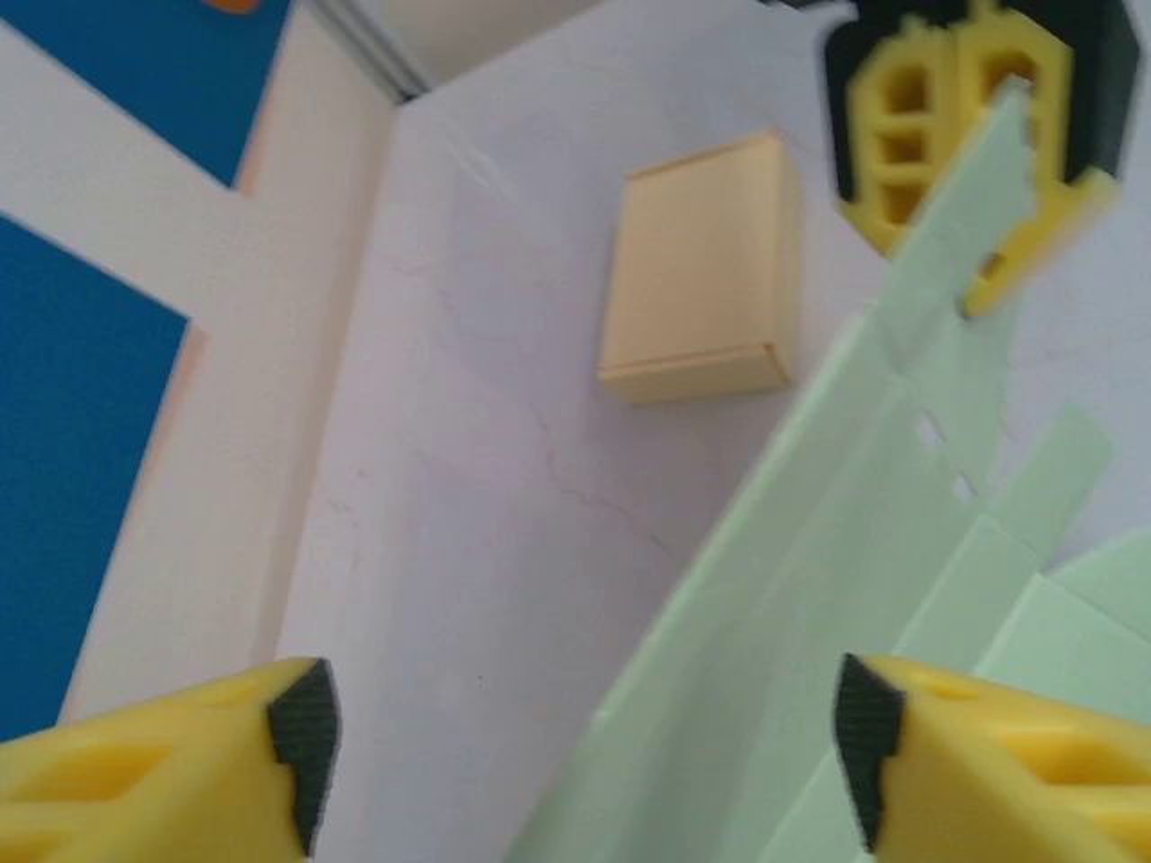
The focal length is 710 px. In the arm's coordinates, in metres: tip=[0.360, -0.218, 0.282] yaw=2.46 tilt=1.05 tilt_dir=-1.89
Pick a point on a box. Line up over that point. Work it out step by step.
Box: at (702, 322)
Going straight down, the gripper lands at: (925, 767)
Gap right in the picture ≈ -0.058 m
Gap up in the picture ≈ 0.222 m
Picture right, in the arm's axes = (cos(yaw), sin(yaw)) = (cos(2.46), sin(2.46)) = (-0.777, 0.630)
Picture up, in the arm's axes = (-sin(yaw), cos(yaw)) = (-0.630, -0.777)
Move = gap right × picture right + gap up × picture up = -0.058 × (-0.777, 0.630) + 0.222 × (-0.630, -0.777) = (-0.095, -0.209) m
New position = tip + move = (0.360, -0.218) + (-0.095, -0.209) = (0.265, -0.427) m
Length of the move = √((-0.095)² + (-0.209)²) = 0.230 m
Lined up to begin with (within 0.02 m)? 0.230 ≥ 0.02, so no
